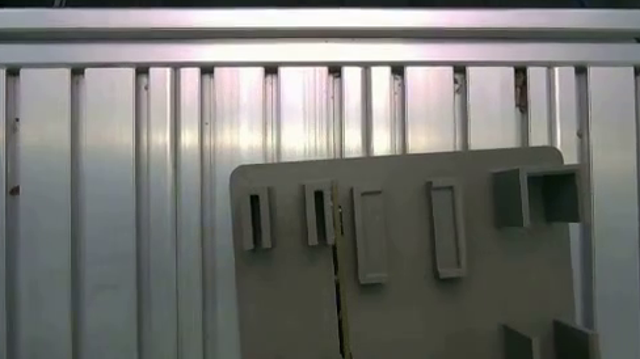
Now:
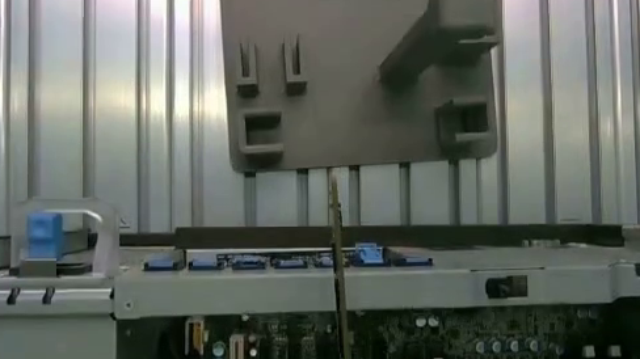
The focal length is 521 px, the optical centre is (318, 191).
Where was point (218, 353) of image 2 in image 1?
out of view
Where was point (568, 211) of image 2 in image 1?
out of view
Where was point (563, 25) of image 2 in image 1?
out of view
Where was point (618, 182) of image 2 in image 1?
out of view
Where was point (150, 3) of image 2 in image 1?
[151, 311]
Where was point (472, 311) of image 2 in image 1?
out of view
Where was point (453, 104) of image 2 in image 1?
out of view
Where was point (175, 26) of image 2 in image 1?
[182, 340]
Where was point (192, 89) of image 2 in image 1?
out of view
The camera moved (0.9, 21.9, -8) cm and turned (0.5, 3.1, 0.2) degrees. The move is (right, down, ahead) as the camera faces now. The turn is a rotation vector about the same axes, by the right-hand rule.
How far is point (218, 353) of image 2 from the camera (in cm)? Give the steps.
In image 1: out of view, so can't triangulate
Depth ≈ 35.9 cm
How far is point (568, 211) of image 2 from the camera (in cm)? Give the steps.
In image 1: out of view, so can't triangulate
Depth ≈ 41.3 cm
